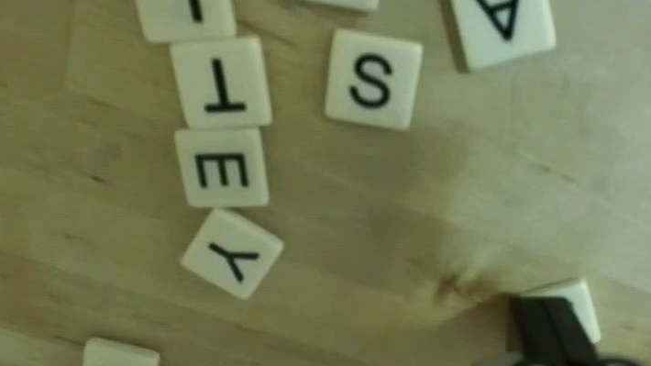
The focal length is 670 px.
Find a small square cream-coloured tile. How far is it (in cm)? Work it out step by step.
Position in the image: (232, 254)
Edge pixels: (198, 233), (266, 273)
Apparent span = √((266 − 198)² + (273 − 233)²) = 79 px
Actual span ≈ 1.9 cm
Depth = focal length × actual span ÷ apparent span = 670 × 1.9 ÷ 79 = 16.1 cm
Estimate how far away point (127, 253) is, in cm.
16.8
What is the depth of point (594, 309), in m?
0.17
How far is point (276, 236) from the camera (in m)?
0.17
